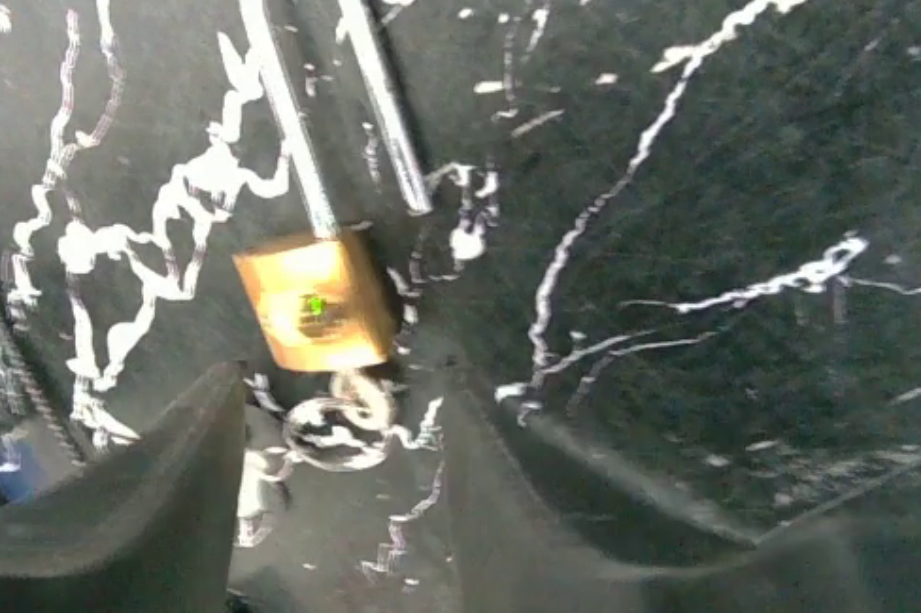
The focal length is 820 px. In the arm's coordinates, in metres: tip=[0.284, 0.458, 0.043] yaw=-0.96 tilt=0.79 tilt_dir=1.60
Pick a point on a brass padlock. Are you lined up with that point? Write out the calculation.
Brass padlock: pixel (308, 274)
Spot straight below the gripper: (381, 350)
Gap right in the image ≈ -0.014 m
Gap up in the image ≈ 0.013 m
Image right, in the arm's axes = (cos(yaw), sin(yaw)) = (cos(-0.96), sin(-0.96)) = (0.574, -0.819)
Image up, in the arm's axes = (-sin(yaw), cos(yaw)) = (0.819, 0.574)
Move = gap right × image right + gap up × image up = -0.014 × (0.574, -0.819) + 0.013 × (0.819, 0.574) = (0.003, 0.019) m
Target = tip + move = (0.284, 0.458) + (0.003, 0.019) = (0.287, 0.477) m
Distance to move = √(0.003² + 0.019²) = 0.019 m
Lined up (within 0.02 m)? 0.019 < 0.02, so yes
